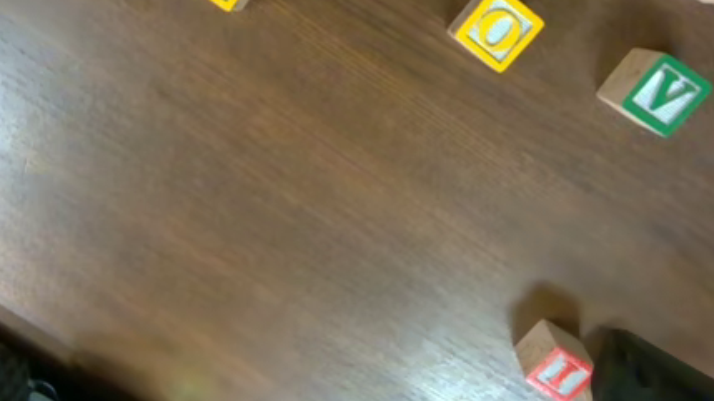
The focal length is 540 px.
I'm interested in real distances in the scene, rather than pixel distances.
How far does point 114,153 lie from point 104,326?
130 mm

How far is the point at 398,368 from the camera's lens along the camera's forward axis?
1.216 feet

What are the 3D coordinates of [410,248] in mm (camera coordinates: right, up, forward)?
(31, -29, 339)

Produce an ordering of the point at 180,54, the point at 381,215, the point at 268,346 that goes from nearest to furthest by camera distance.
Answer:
the point at 180,54 < the point at 381,215 < the point at 268,346

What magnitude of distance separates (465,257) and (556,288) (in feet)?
0.193

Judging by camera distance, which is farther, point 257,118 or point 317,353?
point 317,353

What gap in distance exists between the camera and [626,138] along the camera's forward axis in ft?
1.024

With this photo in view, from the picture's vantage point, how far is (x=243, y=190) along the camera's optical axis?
0.328m

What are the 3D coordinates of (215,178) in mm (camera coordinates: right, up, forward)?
(-88, 13, 326)

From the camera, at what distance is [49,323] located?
369mm

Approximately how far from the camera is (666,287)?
13.51 inches

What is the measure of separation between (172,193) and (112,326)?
116 mm

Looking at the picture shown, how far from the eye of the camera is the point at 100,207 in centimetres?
33.5

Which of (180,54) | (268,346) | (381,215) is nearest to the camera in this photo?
(180,54)

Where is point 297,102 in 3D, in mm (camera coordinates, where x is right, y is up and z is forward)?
(-35, 57, 308)

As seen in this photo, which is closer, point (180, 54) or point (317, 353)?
point (180, 54)

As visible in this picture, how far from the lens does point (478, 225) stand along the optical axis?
1.090 ft

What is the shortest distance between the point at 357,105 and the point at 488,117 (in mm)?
73

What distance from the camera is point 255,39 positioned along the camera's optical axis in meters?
0.296

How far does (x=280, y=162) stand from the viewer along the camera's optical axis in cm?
32.1

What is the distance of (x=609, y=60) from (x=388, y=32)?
4.58 inches

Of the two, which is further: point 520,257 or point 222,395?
point 222,395

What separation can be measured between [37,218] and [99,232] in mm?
44
